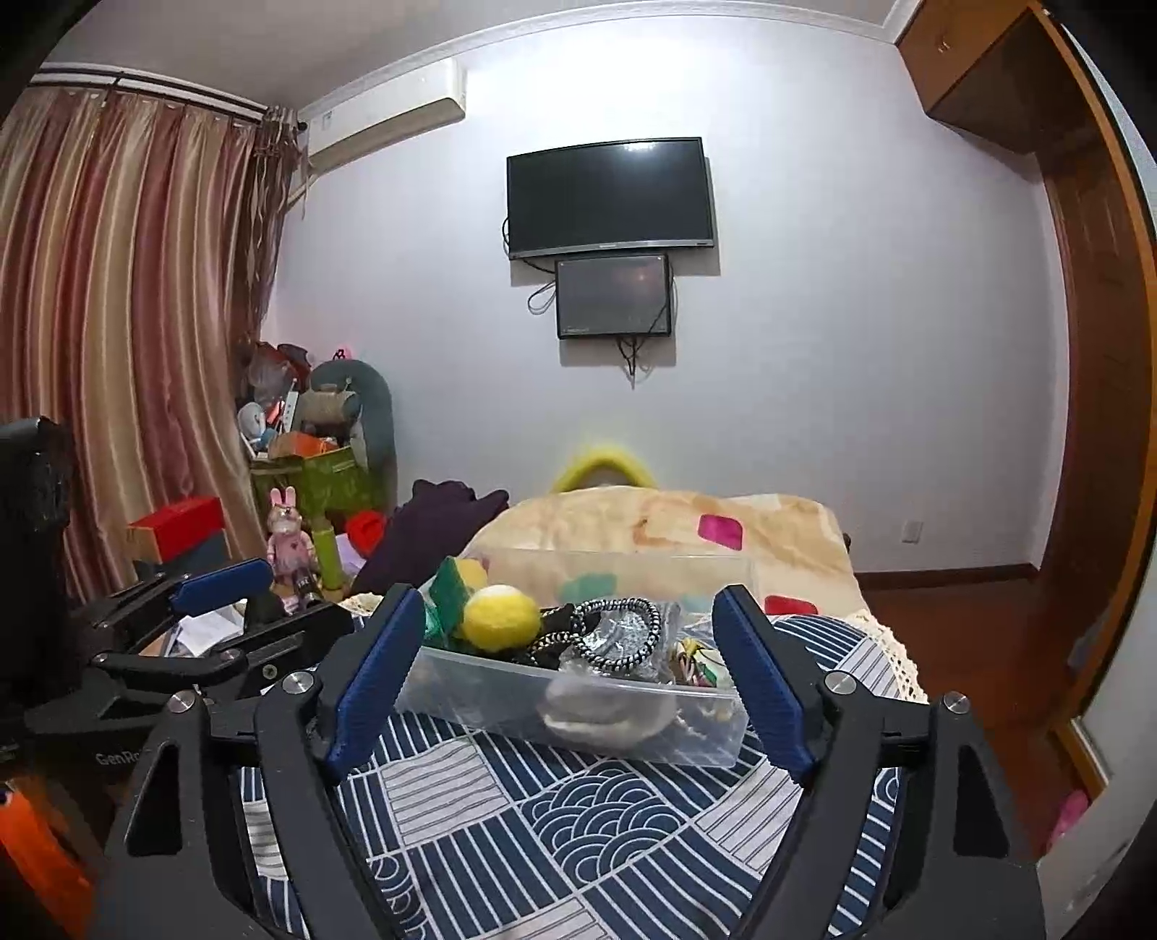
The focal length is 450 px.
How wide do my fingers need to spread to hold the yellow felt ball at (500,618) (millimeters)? 48 millimetres
